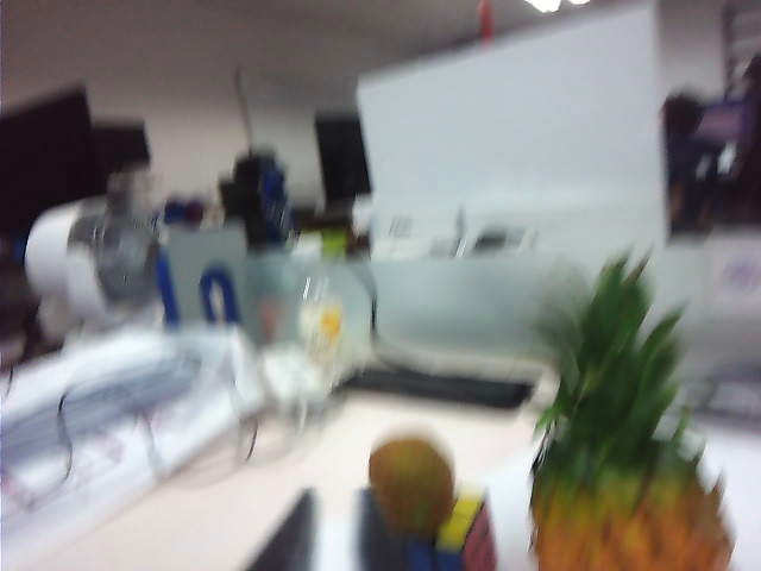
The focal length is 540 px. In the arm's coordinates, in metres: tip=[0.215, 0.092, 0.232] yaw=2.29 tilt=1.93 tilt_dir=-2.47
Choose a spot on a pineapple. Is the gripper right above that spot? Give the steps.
Pineapple: pixel (622, 502)
Spot straight below the gripper: below the image
Offset right in the image ≈ 0.106 m
Offset up in the image ≈ 0.151 m
Image right, in the arm's axes = (cos(yaw), sin(yaw)) = (cos(2.29), sin(2.29)) = (-0.659, 0.752)
Image up, in the arm's axes = (-sin(yaw), cos(yaw)) = (-0.752, -0.659)
Move = offset right × image right + offset up × image up = 0.106 × (-0.659, 0.752) + 0.151 × (-0.752, -0.659) = (-0.183, -0.020) m
Target = tip + move = (0.215, 0.092) + (-0.183, -0.020) = (0.032, 0.072) m
Distance to move = √((-0.183)² + (-0.020)²) = 0.184 m
Lined up (within 0.02 m)? 0.184 ≥ 0.02, so no
